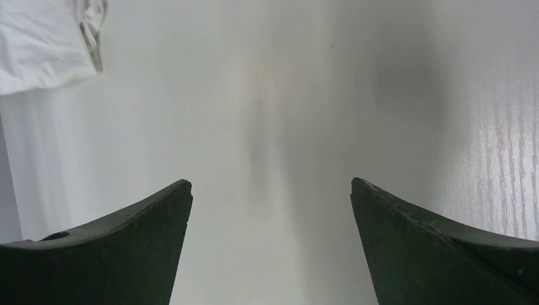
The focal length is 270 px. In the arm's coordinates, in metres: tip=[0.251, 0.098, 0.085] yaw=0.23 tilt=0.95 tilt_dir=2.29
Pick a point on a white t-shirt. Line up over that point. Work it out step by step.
White t-shirt: at (38, 44)
Spot straight below the gripper: (322, 169)
Offset right in the image ≈ -0.385 m
Offset up in the image ≈ 0.146 m
Image right, in the arm's axes = (cos(yaw), sin(yaw)) = (cos(0.23), sin(0.23)) = (0.974, 0.228)
Image up, in the arm's axes = (-sin(yaw), cos(yaw)) = (-0.228, 0.974)
Move = offset right × image right + offset up × image up = -0.385 × (0.974, 0.228) + 0.146 × (-0.228, 0.974) = (-0.408, 0.054) m
Goal = tip + move = (0.251, 0.098) + (-0.408, 0.054) = (-0.157, 0.152) m
Distance to move = √((-0.408)² + 0.054²) = 0.412 m
Already lined up (within 0.02 m)? 0.412 ≥ 0.02, so no
